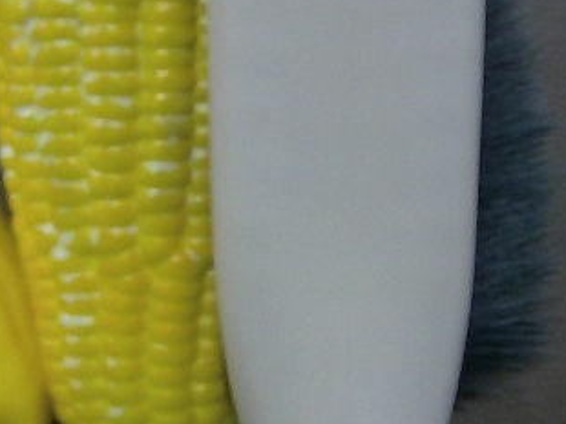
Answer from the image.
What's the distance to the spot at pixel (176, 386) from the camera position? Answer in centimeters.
14 centimeters
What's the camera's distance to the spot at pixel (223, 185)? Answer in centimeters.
12 centimeters
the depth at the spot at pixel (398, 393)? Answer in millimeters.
118 millimeters
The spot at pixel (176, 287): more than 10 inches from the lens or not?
No
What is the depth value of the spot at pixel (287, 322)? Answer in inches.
5 inches
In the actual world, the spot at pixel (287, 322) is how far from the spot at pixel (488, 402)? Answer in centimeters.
7 centimeters
